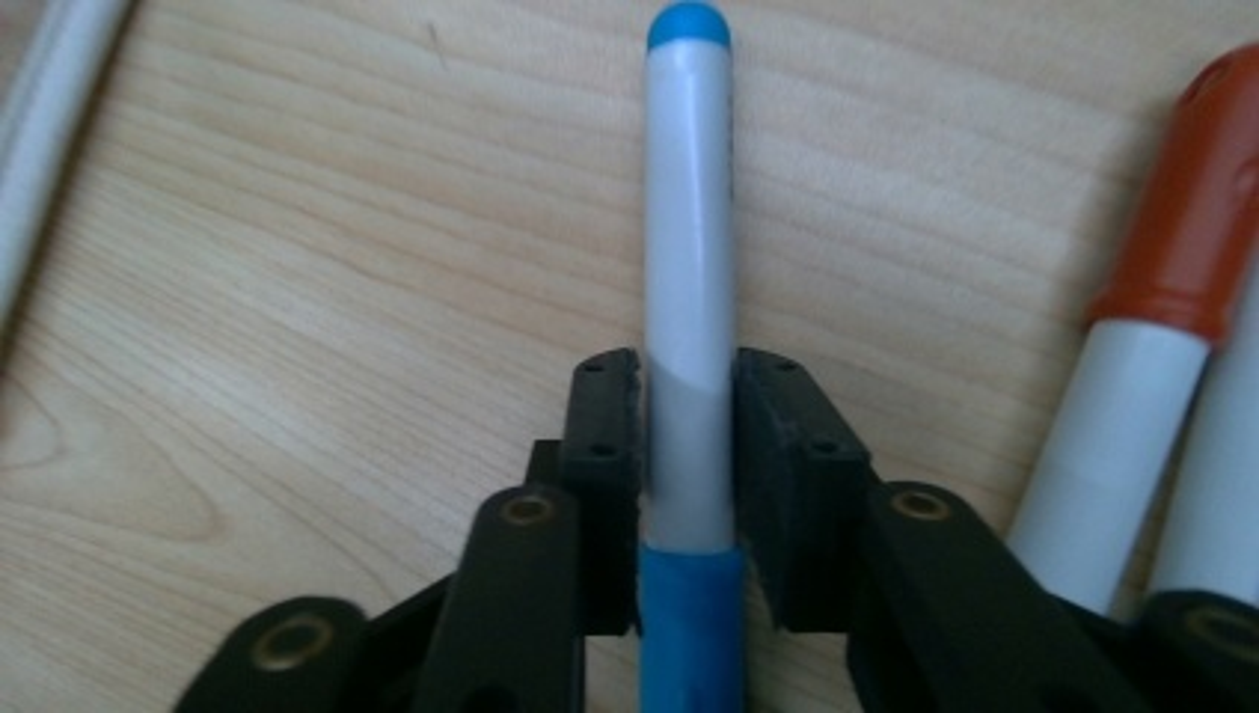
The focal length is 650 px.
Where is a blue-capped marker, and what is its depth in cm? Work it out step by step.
Location: (687, 557)
Edge pixels: (648, 357), (731, 357)
Span in the image = 731 - 648 = 83 px
True span ~ 1.1 cm
Depth = focal length * true span / span in the image = 650 * 1.1 / 83 = 8.6 cm
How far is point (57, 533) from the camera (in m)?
0.125
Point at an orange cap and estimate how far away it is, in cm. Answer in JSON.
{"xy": [1183, 268], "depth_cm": 9.4}
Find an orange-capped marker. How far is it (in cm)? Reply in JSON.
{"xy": [1159, 316], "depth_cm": 9.4}
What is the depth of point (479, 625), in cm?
5.2
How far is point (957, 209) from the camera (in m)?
0.112
